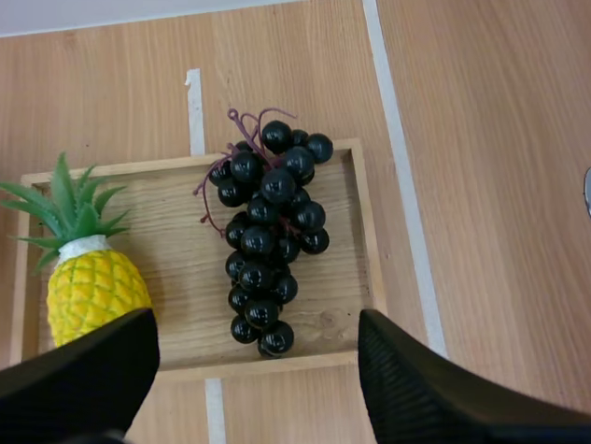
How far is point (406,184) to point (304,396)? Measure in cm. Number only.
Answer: 17.8
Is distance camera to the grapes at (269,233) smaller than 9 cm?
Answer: no
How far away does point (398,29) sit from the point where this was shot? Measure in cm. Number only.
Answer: 31.8
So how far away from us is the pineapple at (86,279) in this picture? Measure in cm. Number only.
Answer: 21.9
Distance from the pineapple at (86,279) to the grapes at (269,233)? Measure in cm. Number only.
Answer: 11.4
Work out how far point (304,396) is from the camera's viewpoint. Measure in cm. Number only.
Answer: 25.8
